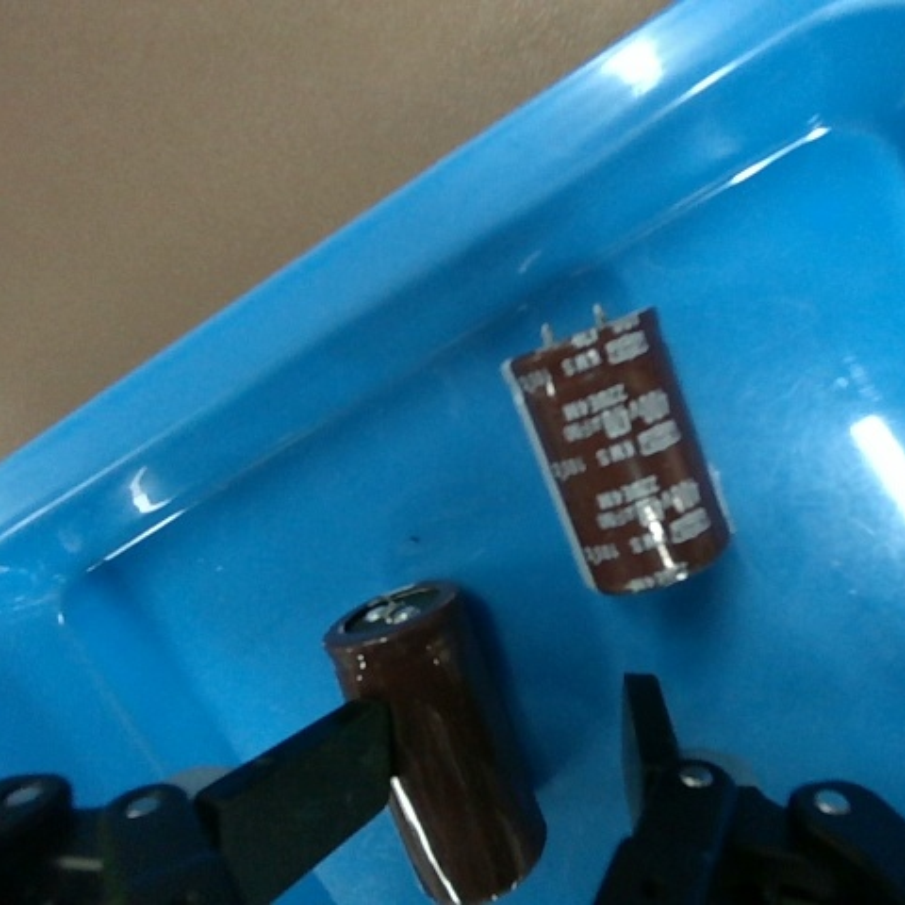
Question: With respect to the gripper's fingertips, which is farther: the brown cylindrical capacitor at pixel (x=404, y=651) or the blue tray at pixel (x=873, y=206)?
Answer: blue tray

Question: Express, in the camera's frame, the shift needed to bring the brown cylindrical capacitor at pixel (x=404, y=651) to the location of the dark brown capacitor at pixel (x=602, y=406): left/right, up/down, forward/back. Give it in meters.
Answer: 0.037 to the right / 0.046 up / 0.021 back

